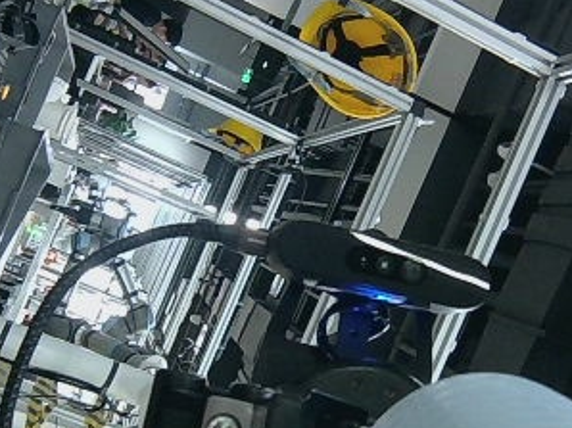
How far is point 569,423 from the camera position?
0.505 feet

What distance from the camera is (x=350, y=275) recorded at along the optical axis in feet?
1.099

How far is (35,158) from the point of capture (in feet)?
6.576

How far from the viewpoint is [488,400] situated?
0.552 ft

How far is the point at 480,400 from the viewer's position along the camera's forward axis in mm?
169

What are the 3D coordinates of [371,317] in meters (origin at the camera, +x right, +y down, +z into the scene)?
(0.033, 0.039, 0.336)

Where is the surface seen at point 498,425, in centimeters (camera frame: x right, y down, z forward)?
(3.8, 3.7, 15.5)

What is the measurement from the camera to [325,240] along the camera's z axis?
342 mm

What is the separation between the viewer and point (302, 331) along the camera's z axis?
359mm

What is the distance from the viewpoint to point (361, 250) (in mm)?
341

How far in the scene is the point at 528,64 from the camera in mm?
1324
